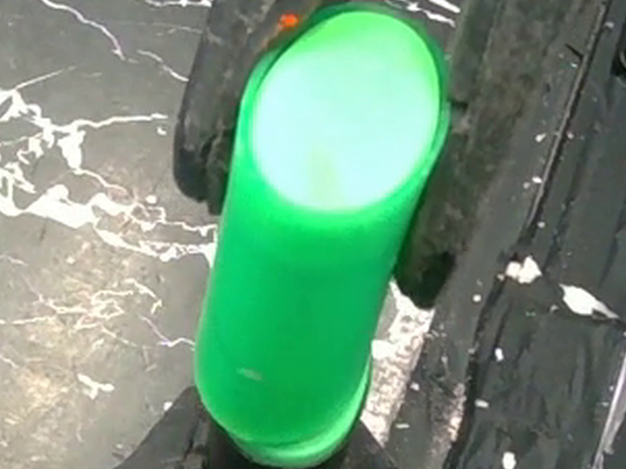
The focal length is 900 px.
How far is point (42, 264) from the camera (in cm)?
40.9
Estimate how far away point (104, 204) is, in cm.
42.1
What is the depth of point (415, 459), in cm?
41.7
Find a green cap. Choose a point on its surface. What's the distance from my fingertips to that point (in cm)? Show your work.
Where the fingertips would meet: pixel (263, 400), depth ≈ 14.9 cm
Green cap: pixel (340, 140), depth ≈ 7.2 cm
Forward = object depth − fingertip depth = 7.2 − 14.9 = -7.7 cm
Right of the fingertips ≈ 0.7 cm
Down from the fingertips ≈ -3.0 cm
Total distance = √(forward² + right² + down²) = √((-7.7)² + 0.7² + (-3.0)²) = 8.3 cm
